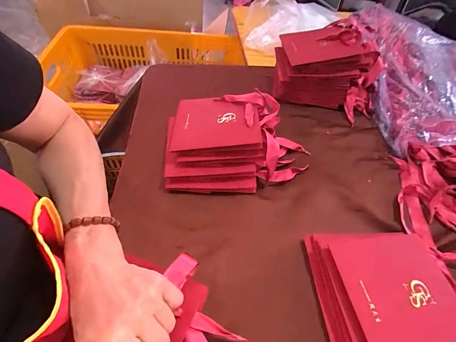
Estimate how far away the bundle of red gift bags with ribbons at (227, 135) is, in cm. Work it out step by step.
Endpoints: (165, 152), (309, 152)
Actual size ≈ 23.9 cm
Apparent size = 309 - 165 = 144 px
Focal length ≈ 260 px
Distance from the camera = focal length · actual size / apparent size = 260 · 23.9 / 144 = 43.2 cm
